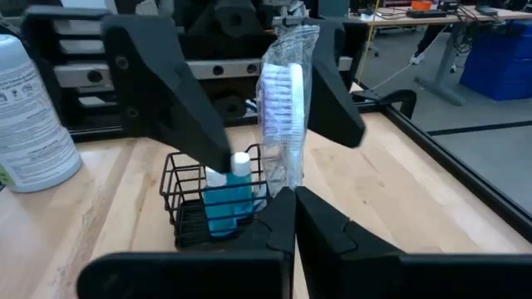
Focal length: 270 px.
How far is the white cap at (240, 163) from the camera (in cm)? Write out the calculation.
Physical size ≈ 2.8 cm
Edge pixels: (240, 152), (241, 176)
Apparent size = sqrt((241 - 240)^2 + (176 - 152)^2) = 24 px
Depth = focal length * physical size / apparent size = 270 * 2.8 / 24 = 31.5 cm
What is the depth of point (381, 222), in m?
0.358
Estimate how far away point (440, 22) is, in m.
2.027
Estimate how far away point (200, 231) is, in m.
0.336
